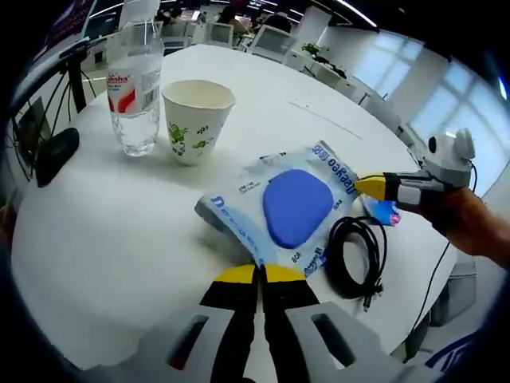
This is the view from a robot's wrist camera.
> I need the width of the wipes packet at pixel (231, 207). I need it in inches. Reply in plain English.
About 4.8 inches across.
